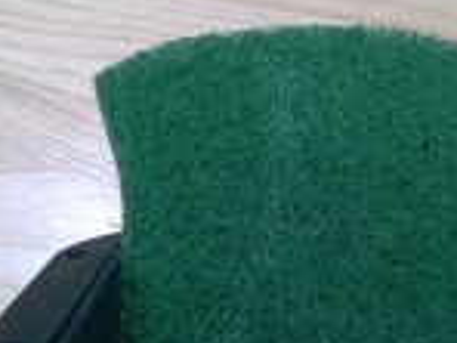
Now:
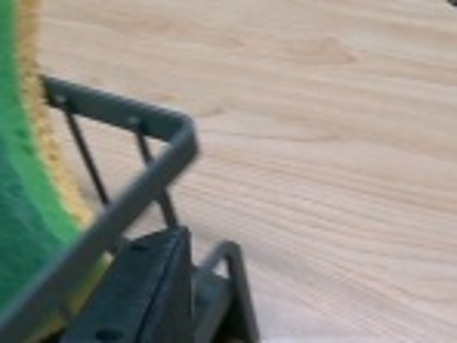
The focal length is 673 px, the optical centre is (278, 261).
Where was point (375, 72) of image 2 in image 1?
out of view
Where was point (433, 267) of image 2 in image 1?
hidden
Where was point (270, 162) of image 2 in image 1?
out of view
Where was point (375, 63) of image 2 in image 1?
out of view
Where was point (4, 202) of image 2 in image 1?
out of view
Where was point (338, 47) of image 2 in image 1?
out of view
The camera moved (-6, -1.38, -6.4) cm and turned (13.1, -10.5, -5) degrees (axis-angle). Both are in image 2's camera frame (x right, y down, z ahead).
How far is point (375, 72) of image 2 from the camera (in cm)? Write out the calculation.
Match in image 1: out of view, so can't triangulate
Estimated depth ≈ 34.9 cm
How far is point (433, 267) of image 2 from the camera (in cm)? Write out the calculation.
Match in image 1: hidden, so can't triangulate
Estimated depth ≈ 25.9 cm
